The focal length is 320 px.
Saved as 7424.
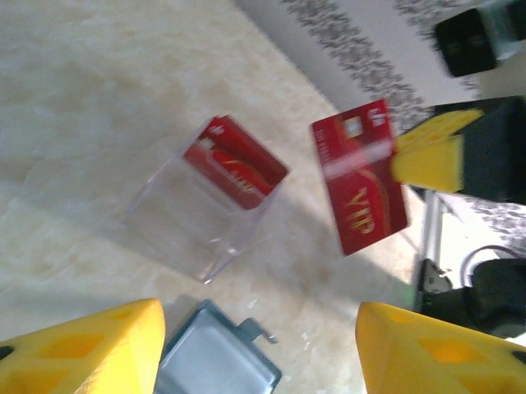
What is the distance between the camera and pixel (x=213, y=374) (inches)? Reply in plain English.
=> Its depth is about 10.6 inches.
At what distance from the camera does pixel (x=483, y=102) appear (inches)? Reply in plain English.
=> About 8.2 inches.
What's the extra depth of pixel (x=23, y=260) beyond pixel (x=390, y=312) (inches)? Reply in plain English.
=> 6.2 inches more distance.
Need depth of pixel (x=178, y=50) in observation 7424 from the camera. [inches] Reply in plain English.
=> Close to 17.8 inches.
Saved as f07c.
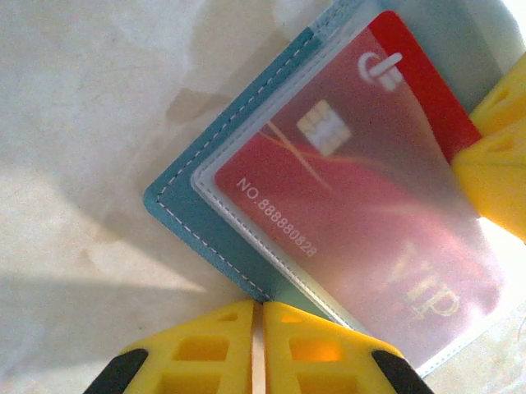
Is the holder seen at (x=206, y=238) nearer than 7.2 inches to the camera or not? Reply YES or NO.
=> YES
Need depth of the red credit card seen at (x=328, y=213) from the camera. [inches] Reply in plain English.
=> Somewhere near 3.3 inches.
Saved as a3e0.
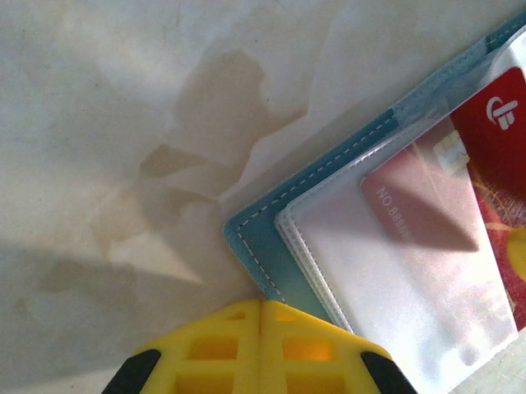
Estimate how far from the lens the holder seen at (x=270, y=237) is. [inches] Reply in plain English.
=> Its depth is about 3.5 inches.
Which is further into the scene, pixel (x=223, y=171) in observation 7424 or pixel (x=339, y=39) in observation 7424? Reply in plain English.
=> My answer is pixel (x=339, y=39) in observation 7424.
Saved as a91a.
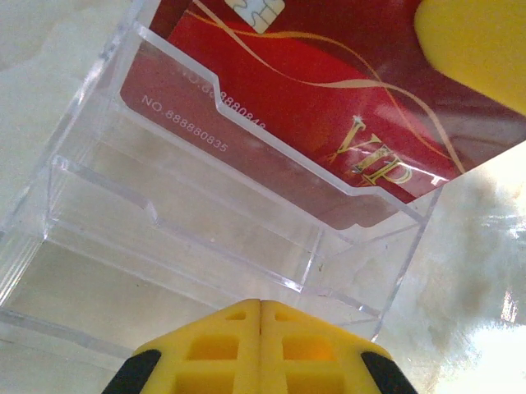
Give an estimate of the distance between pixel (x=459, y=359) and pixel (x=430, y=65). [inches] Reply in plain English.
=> It comes to 7.6 inches.
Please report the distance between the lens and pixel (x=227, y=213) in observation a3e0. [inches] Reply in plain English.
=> About 3.4 inches.
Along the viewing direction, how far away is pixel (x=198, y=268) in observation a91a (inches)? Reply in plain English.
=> That's 5.1 inches.
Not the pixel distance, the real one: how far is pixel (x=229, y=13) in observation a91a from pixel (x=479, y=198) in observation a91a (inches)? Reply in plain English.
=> The distance is about 8.5 inches.
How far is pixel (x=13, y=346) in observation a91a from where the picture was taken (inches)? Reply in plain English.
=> Estimated at 4.0 inches.
